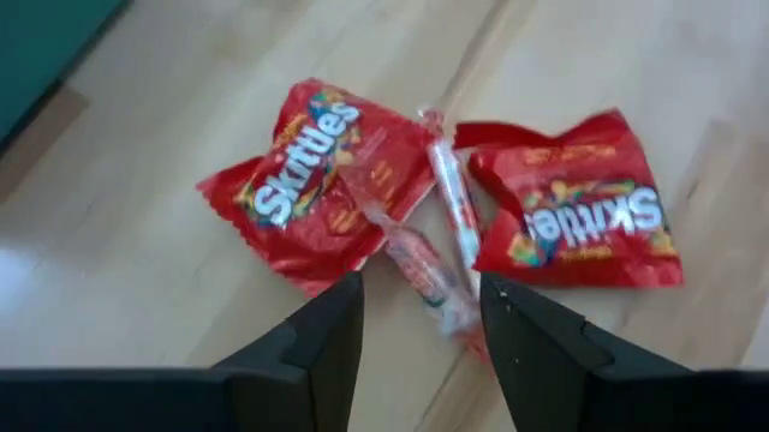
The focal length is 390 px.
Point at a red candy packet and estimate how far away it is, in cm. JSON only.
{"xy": [578, 233], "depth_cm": 13.3}
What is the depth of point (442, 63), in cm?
17.2
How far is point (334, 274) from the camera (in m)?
0.141
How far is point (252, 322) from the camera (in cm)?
15.2
